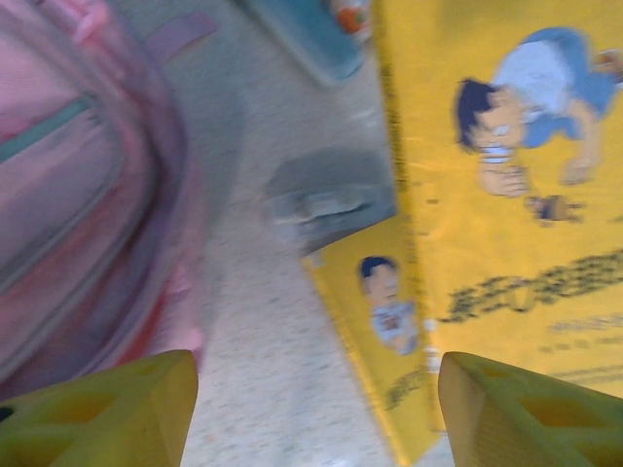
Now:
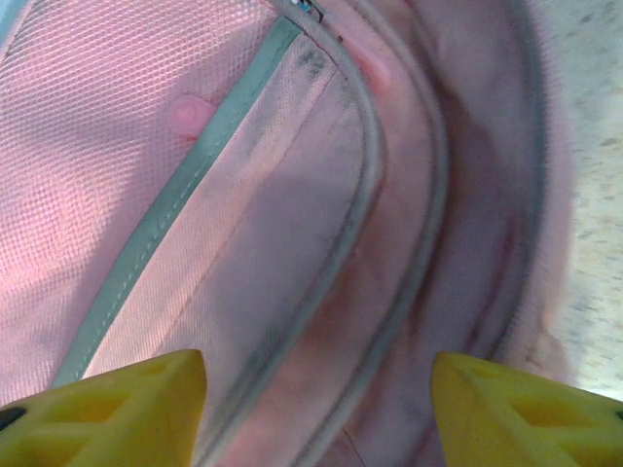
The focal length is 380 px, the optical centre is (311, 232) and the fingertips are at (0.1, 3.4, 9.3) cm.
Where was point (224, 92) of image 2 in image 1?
[38, 119]
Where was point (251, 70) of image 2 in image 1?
[58, 115]
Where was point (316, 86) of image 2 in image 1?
[96, 129]
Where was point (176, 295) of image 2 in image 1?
out of view
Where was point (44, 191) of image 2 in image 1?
out of view
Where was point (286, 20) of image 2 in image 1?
[84, 100]
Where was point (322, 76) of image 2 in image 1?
[100, 126]
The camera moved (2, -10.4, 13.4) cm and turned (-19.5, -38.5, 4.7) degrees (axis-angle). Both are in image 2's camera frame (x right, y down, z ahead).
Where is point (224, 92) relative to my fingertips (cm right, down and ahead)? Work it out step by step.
Same point in image 1: (38, 119)
Lens distortion: small
With the camera's turn undone = (38, 119) rotated by (19.5, 38.5, -4.7) degrees = (304, 10)
Parallax in y = 10 − 92 = -82 px
Pixels from centre = 10 − 232 = -222 px
Depth = (focal length × move down − pixels from centre × move ahead) ÷ parallax = (380 × (-10.4) − (-222) × 13.4) ÷ (-82) = (-3952 − (-2974.8)) ÷ (-82) = -977.2 ÷ (-82) = 11.9 cm
Right of the camera = (x − centre x) × depth ÷ focal length = (224 − 311) × 11.9 ÷ 380 = -2.7 cm
Down from the camera = (y − centre y) × depth ÷ focal length = (92 − 232) × 11.9 ÷ 380 = -4.4 cm
From the fingertips = (right, down, depth) − fingertips = (-2.7, -4.4, 11.9) − (0.1, 3.4, 9.3) = (-2.8, -7.8, 2.6) cm
Would the fingertips close on that exact spot? no
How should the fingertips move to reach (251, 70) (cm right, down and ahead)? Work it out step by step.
Same point in image 1: (58, 115)
Lens distortion: small
With the camera's turn undone = (58, 115) rotated by (19.5, 38.5, -4.7) degrees = (318, -1)
Parallax in y = -1 − 70 = -71 px
Pixels from centre = -1 − 232 = -233 px
Depth = (focal length × move down − pixels from centre × move ahead) ÷ parallax = (380 × (-10.4) − (-233) × 13.4) ÷ (-71) = (-3952 − (-3122.2)) ÷ (-71) = -829.8 ÷ (-71) = 11.7 cm
Right of the camera = (x − centre x) × depth ÷ focal length = (251 − 311) × 11.7 ÷ 380 = -1.8 cm
Down from the camera = (y − centre y) × depth ÷ focal length = (70 − 232) × 11.7 ÷ 380 = -5.0 cm
From the fingertips = (right, down, depth) − fingertips = (-1.8, -5.0, 11.7) − (0.1, 3.4, 9.3) = (-1.9, -8.4, 2.4) cm
Would the fingertips close on that exact spot? no
